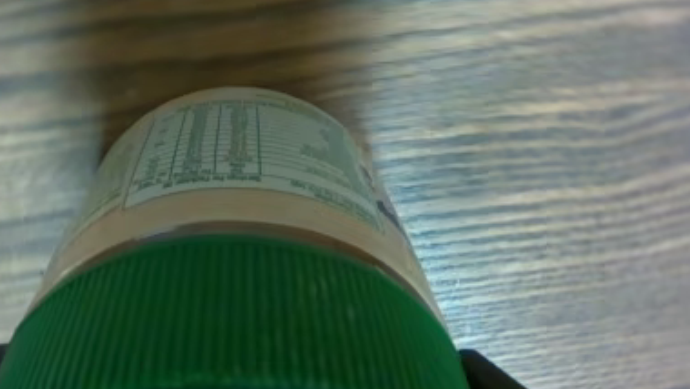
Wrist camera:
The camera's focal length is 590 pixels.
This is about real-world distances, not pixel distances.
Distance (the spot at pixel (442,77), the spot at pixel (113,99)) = 72 mm
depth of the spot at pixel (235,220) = 77 mm
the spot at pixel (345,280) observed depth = 74 mm
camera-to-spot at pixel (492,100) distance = 136 mm
